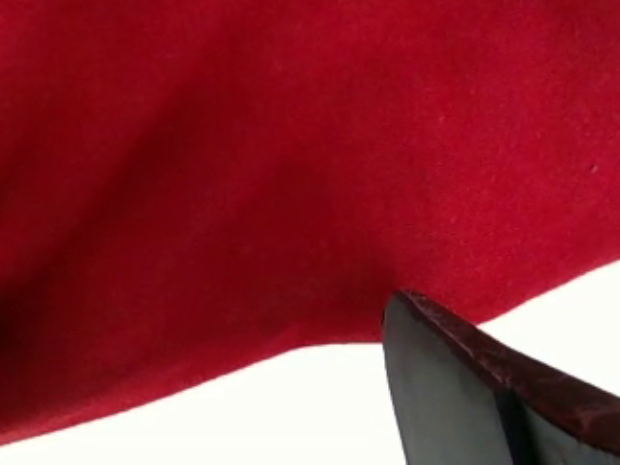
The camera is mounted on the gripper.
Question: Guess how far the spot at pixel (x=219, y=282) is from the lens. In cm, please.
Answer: 14.5 centimetres

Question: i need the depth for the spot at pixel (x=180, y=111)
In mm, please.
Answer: 128 millimetres

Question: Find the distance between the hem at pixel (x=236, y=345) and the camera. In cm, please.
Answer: 15.4 centimetres

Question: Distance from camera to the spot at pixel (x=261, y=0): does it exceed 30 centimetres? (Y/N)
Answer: N

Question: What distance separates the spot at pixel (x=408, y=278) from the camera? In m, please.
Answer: 0.156 metres

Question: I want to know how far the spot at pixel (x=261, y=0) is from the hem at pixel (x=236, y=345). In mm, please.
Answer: 69 millimetres

